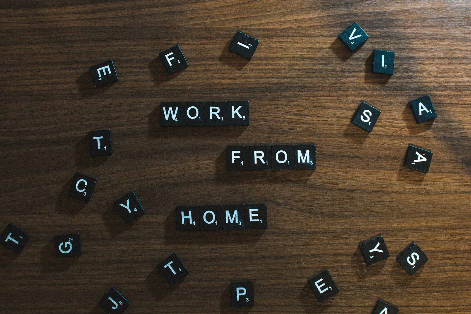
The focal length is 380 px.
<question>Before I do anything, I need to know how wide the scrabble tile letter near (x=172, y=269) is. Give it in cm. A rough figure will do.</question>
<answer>It's about 2 cm across.</answer>
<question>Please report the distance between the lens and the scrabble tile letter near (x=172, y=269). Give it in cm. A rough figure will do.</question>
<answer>Roughly 29 cm from the viewpoint.</answer>
